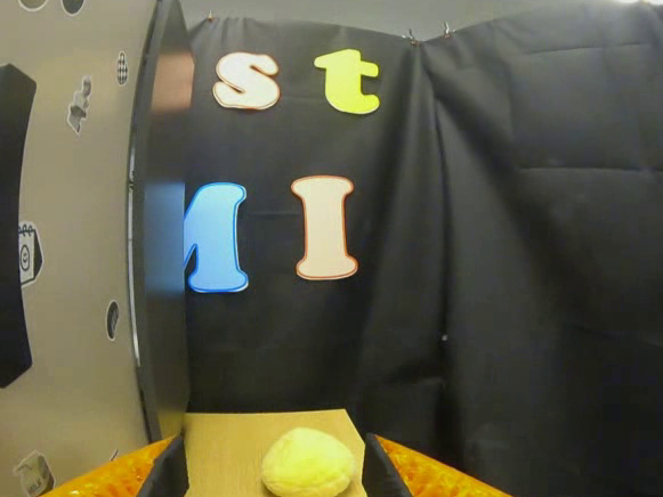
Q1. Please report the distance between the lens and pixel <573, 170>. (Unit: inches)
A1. That's 27.1 in.

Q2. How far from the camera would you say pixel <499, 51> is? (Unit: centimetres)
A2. Looks like 82.5 cm.

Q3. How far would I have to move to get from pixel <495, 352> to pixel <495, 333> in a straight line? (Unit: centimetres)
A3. Roughly 5.4 cm.

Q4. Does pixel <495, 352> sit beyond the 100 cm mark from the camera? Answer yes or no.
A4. no

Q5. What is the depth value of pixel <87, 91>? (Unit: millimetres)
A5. About 216 mm.

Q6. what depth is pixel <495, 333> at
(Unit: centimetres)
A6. About 80.9 cm.

